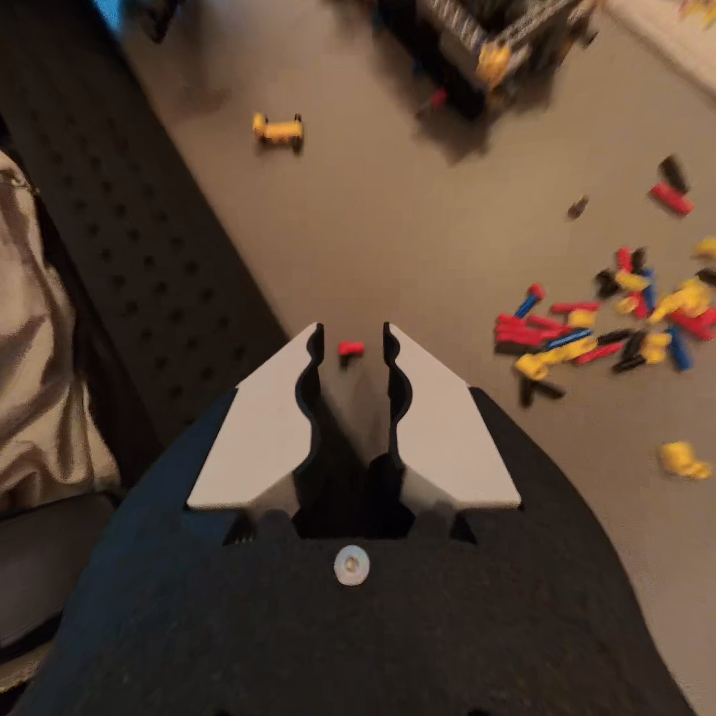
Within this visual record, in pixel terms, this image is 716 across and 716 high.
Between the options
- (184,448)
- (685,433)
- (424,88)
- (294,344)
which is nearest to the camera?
(184,448)

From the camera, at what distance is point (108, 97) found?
21.0 centimetres

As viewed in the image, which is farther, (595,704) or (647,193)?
(647,193)

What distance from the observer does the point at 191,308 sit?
18.8 cm

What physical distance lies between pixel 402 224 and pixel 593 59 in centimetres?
15.5

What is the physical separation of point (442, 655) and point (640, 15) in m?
0.33

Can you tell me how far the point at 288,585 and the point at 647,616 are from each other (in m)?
0.23

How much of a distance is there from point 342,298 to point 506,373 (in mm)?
112

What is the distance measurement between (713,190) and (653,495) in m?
0.18

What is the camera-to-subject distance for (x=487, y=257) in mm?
187

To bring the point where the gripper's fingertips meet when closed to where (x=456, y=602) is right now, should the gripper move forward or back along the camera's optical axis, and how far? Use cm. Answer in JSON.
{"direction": "back", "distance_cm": 10.7}

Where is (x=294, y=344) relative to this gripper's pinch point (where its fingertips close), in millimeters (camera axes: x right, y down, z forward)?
(-24, 10, -37)

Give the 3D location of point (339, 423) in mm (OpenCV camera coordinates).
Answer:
(-12, 42, 191)

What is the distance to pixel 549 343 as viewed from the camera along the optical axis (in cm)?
17.4

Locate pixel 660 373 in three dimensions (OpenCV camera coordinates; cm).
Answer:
(17.0, 0.9, 16.9)

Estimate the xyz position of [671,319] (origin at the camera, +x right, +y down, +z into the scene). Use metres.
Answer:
(0.177, -0.022, 0.170)

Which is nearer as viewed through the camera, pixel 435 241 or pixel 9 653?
pixel 435 241

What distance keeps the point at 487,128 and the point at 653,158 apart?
9.8 centimetres

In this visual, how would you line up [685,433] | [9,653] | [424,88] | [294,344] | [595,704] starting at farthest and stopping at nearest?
[9,653], [424,88], [685,433], [294,344], [595,704]

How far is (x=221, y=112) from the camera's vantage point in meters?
0.22

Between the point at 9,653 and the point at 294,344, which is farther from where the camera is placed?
the point at 9,653

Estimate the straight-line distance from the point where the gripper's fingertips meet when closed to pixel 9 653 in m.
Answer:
0.37

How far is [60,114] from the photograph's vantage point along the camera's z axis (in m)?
0.21

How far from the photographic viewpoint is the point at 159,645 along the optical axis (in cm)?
4.1

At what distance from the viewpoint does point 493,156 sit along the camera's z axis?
0.19 metres

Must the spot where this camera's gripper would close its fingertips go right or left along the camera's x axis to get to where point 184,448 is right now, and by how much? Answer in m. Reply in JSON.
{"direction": "left", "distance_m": 0.042}

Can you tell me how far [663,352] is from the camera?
0.555ft
